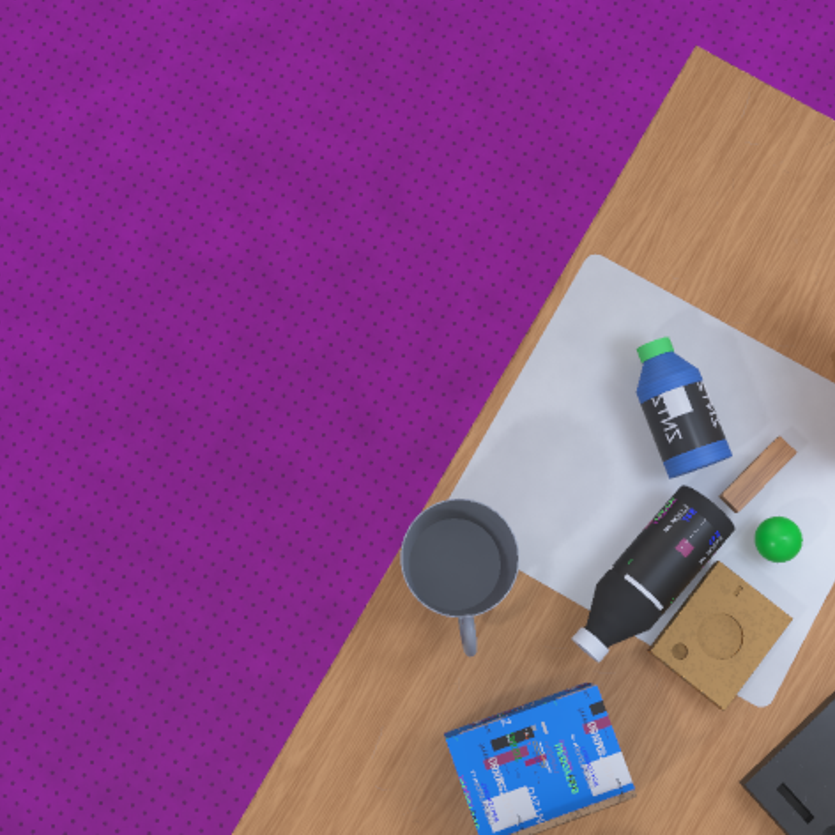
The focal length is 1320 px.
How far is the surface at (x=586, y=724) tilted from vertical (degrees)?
Approx. 90°

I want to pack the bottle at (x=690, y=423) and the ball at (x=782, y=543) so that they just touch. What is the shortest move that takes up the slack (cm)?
Approx. 6.1cm

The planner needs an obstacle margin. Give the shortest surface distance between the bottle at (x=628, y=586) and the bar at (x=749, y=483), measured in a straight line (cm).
Approx. 1.9cm

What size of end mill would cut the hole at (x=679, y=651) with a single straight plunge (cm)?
Approx. 1.4cm

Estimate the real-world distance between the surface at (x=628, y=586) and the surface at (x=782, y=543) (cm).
Approx. 13.9cm

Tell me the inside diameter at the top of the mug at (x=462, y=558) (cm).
Approx. 9.1cm

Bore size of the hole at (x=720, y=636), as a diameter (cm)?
Approx. 3.9cm

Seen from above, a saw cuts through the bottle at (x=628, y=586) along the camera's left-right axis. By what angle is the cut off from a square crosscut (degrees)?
Approx. 38°

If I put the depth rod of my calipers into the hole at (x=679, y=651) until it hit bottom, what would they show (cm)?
Approx. 0.8cm

